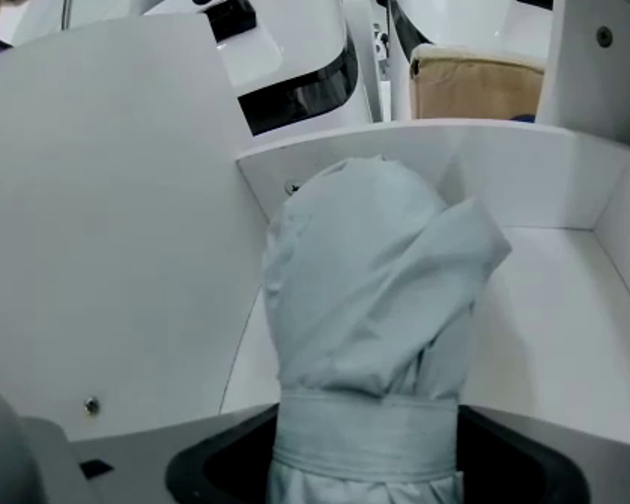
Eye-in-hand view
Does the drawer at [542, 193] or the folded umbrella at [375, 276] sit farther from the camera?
the drawer
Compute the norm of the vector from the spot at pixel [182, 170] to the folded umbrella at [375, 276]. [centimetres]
11.8 cm
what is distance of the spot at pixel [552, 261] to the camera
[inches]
4.0 in
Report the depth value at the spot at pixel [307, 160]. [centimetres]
14.7 cm
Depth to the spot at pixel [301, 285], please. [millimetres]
90 mm
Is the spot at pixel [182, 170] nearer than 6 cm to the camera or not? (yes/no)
no
